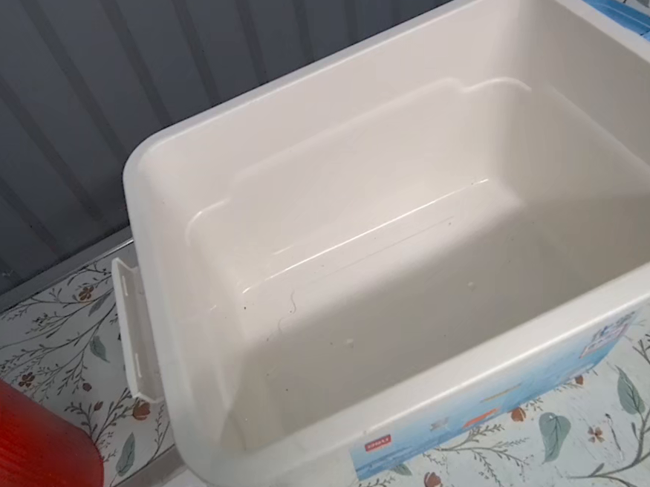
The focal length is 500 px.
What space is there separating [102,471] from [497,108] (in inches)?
16.78

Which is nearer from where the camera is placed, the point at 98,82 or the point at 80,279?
the point at 98,82

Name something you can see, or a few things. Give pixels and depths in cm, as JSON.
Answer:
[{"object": "white bin", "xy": [285, 443], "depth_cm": 21.3}]

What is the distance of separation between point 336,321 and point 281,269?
69 mm

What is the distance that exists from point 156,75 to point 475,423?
39.6 centimetres

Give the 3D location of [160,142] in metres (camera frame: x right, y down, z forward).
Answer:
(-0.116, -0.065, 0.338)

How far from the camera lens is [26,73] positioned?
1.350ft

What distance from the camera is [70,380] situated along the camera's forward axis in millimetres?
440

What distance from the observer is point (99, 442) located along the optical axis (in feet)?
1.324

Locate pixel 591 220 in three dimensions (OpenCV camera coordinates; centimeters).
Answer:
(19.7, -1.6, 39.4)

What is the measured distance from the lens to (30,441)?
0.309 metres

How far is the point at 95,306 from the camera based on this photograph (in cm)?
48.2

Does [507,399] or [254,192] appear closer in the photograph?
[507,399]

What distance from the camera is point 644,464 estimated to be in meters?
0.349

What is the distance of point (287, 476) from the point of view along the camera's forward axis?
0.212m

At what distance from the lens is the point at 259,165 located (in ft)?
1.263

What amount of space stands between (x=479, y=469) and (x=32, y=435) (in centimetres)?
30.4

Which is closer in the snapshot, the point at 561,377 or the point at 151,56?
the point at 561,377
